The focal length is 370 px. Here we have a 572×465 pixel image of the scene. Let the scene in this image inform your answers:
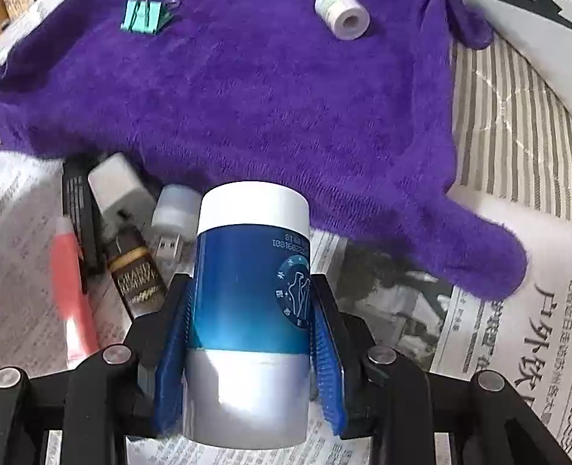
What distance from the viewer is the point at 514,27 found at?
20.1cm

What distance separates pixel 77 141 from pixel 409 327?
199 mm

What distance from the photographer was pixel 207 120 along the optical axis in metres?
0.21

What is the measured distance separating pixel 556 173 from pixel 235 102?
20.9 centimetres

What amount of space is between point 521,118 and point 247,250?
213 millimetres

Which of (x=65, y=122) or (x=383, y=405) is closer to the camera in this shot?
(x=383, y=405)

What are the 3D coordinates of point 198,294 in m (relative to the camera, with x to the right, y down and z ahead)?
(-0.023, 0.017, 0.097)

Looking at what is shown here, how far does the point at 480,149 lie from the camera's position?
0.639ft

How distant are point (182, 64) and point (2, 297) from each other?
0.649ft

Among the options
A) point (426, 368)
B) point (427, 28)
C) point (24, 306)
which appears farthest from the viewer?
point (427, 28)

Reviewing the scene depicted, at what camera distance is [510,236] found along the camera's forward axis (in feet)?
0.47

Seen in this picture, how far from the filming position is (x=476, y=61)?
227 mm

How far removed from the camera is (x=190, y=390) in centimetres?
8.8

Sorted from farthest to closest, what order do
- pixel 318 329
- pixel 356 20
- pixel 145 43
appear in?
pixel 145 43 → pixel 356 20 → pixel 318 329

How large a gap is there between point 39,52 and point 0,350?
0.25m

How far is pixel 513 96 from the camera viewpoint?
0.21 m

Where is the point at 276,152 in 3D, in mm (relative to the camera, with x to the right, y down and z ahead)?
(-5, -43, 196)

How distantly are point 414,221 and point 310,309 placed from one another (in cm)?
6.3

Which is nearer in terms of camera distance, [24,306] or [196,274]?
[196,274]

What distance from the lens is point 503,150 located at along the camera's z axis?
0.19m

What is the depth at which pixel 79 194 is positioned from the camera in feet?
0.61

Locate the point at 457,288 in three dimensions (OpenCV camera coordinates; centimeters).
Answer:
(8.0, 2.8, 16.0)

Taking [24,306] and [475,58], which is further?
[475,58]
